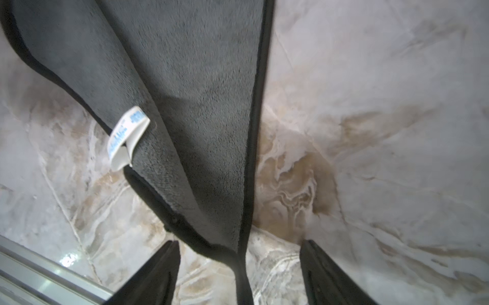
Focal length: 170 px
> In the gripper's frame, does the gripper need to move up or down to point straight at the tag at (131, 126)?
up
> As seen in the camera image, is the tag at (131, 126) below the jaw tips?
no
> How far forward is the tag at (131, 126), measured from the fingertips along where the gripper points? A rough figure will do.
0.04 meters
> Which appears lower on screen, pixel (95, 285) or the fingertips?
pixel (95, 285)
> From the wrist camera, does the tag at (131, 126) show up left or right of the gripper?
left
